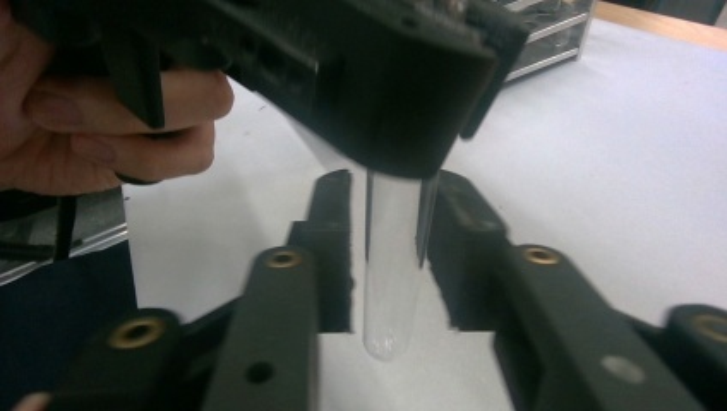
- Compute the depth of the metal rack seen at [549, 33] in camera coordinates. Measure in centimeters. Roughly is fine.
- 31 cm
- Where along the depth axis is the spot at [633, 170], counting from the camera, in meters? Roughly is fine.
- 0.24 m
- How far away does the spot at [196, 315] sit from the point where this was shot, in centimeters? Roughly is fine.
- 20 cm
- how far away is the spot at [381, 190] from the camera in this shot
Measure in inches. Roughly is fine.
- 3 in
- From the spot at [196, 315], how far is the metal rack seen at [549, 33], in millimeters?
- 334 mm
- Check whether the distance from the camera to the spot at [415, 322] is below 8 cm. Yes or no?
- No
